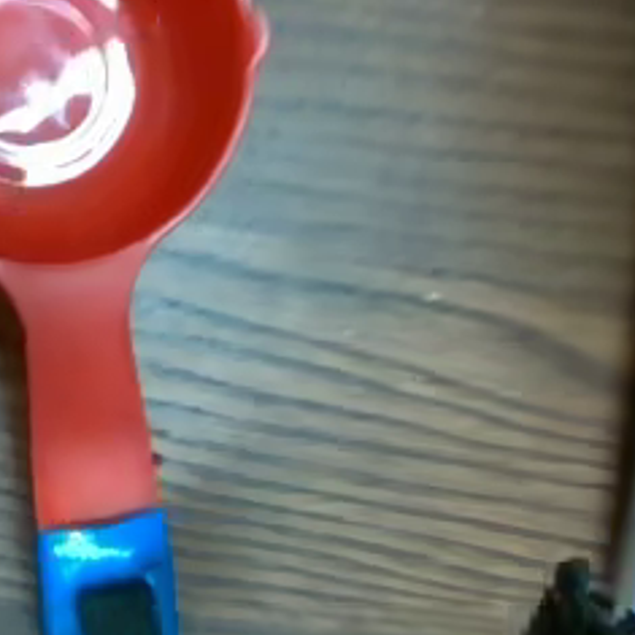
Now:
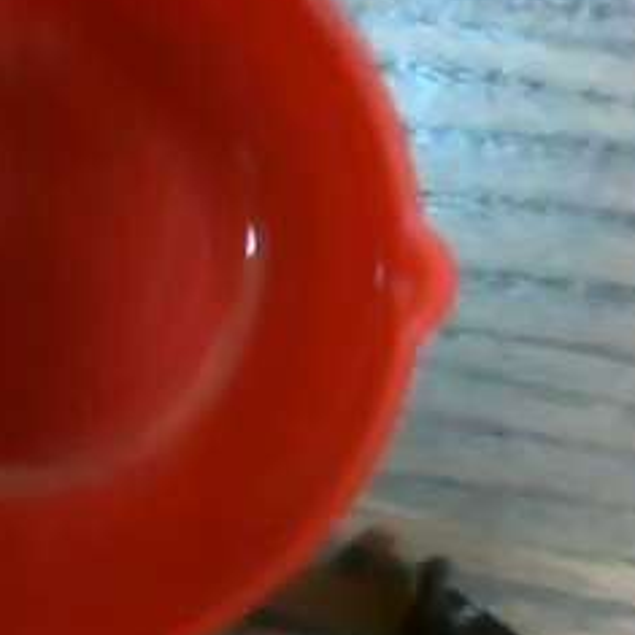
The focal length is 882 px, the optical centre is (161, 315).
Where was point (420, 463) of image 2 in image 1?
[269, 211]
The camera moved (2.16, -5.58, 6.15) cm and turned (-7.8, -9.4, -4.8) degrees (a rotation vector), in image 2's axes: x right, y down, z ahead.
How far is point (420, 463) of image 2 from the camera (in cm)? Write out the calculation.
In image 1: (269, 211)
Lens distortion: small
Corrected for the turn = (269, 211) rotated by (7.8, 9.4, 4.8) degrees = (439, 97)
Parallax in y = 97 - 463 = -366 px
Pixels from centre = 97 - 315 = -218 px
Depth = (focal length * move down - pixels from centre * move ahead) / parallax = (882 * (-5.58) - (-218) * 6.15) / (-366) = (-4921.56 - (-1340.7)) / (-366) = -3580.86 / (-366) = 9.8 cm
